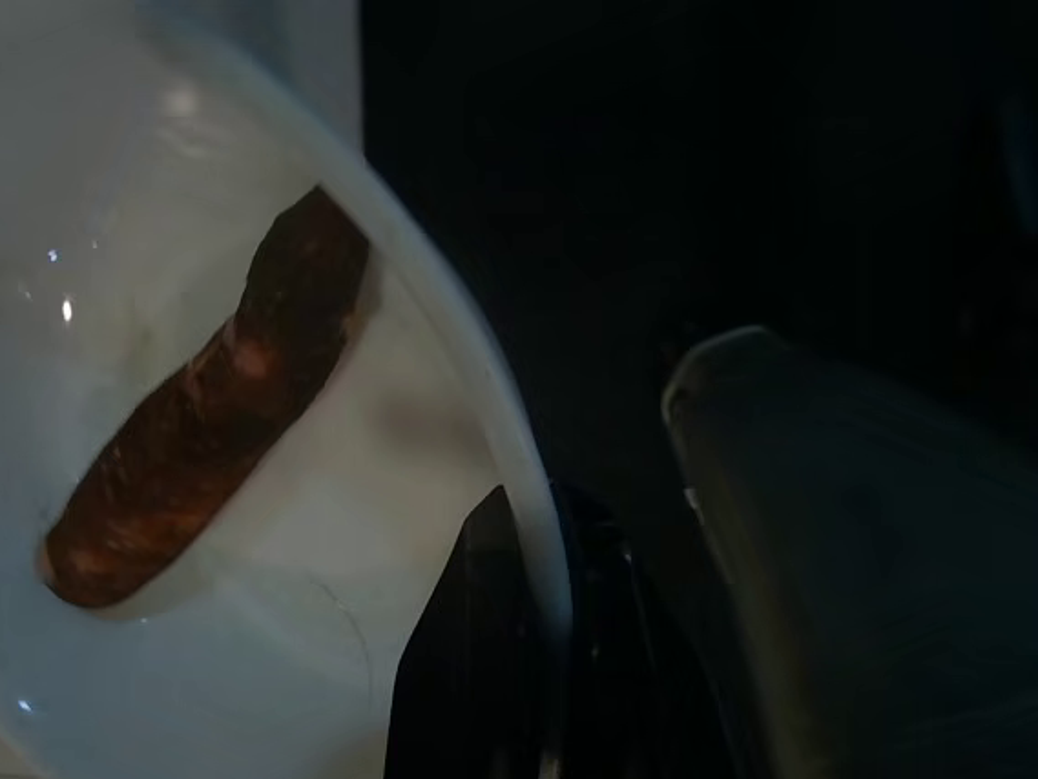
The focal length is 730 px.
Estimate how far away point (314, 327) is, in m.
0.11
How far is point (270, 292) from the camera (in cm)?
11.0
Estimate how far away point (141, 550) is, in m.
0.14
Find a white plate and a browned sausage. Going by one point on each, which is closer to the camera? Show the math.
White plate: at (174, 602), depth ≈ 15.5 cm
Browned sausage: at (205, 429), depth ≈ 12.7 cm
Depths: 12.7 < 15.5
Answer: browned sausage
